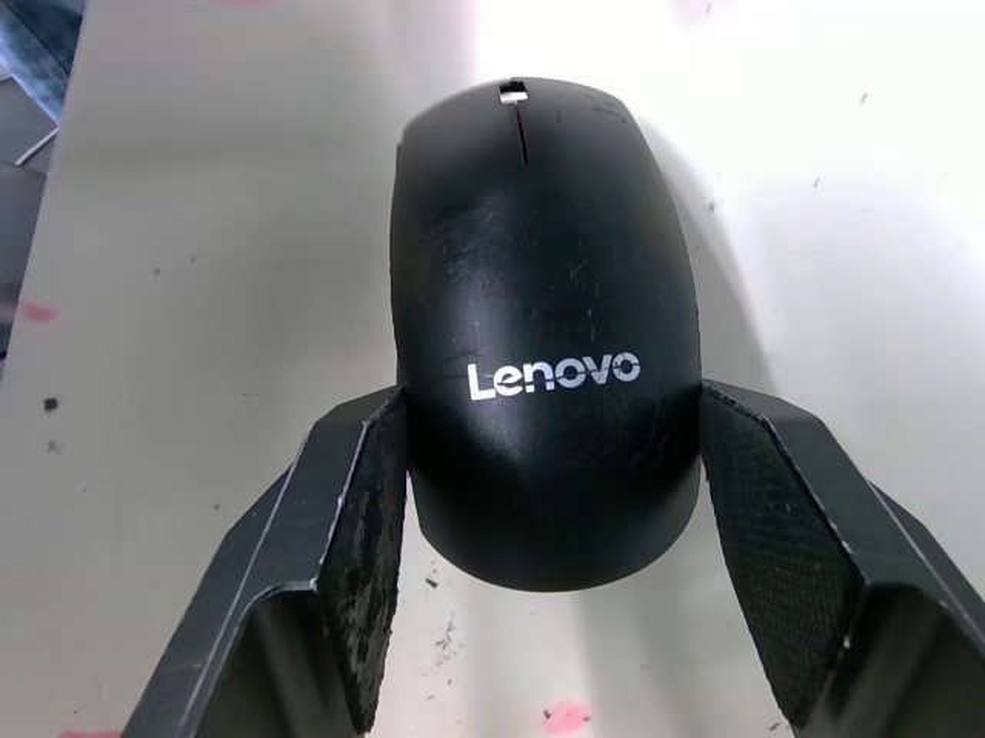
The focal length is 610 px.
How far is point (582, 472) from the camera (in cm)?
8.7
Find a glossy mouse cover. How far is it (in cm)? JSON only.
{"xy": [545, 308], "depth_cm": 9.1}
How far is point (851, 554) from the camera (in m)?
0.057
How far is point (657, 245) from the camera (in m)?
0.103
